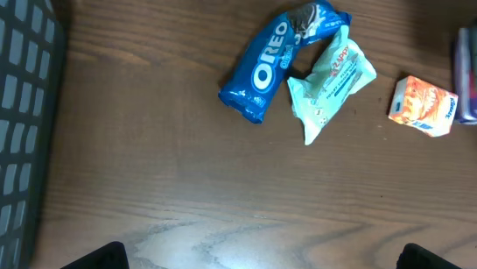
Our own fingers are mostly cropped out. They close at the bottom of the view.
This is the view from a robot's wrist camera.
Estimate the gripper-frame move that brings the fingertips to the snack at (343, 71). Using the gripper's own axes, the move from the fingertips to the snack at (343, 71) is 9.1 cm right, 2.0 cm up and 25.3 cm forward.
